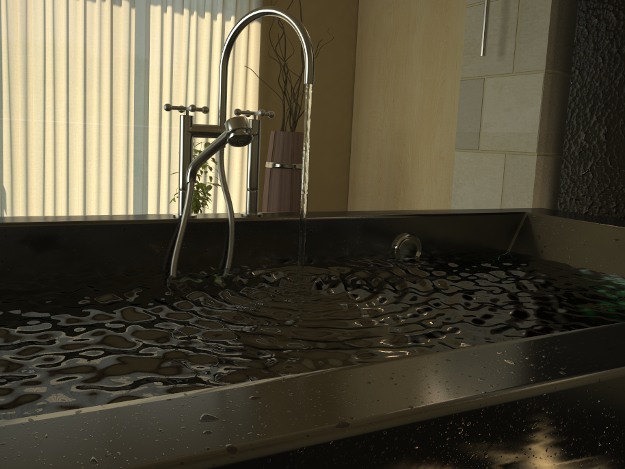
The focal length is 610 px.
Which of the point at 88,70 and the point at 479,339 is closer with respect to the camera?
the point at 479,339

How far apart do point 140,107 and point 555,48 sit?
216 cm

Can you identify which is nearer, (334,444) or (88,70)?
(334,444)

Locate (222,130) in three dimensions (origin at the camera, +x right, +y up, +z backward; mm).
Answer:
(-203, 235, -1366)

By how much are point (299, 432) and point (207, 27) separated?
341 centimetres

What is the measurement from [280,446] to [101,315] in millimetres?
692

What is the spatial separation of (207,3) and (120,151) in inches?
38.8

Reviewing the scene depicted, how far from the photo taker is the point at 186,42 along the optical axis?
3.42 metres

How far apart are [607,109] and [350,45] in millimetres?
2195

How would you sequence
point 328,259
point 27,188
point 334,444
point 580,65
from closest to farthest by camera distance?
point 334,444, point 328,259, point 580,65, point 27,188

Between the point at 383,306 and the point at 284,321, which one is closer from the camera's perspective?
the point at 284,321

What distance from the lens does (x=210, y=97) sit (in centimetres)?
352

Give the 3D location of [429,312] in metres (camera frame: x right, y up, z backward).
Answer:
(0.21, -0.14, -1.10)

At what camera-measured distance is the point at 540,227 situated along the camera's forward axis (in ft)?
5.78

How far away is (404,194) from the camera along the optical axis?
141 inches

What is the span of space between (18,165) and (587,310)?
2.85 metres

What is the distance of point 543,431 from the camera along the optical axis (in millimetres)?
489

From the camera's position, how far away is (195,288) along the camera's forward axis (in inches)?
46.4

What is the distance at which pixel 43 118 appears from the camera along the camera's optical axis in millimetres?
3132

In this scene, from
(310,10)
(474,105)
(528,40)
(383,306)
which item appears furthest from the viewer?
(310,10)

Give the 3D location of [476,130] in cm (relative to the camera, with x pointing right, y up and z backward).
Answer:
(70, 45, -259)

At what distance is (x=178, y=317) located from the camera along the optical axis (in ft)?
3.29

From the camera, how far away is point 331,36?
3.88 metres
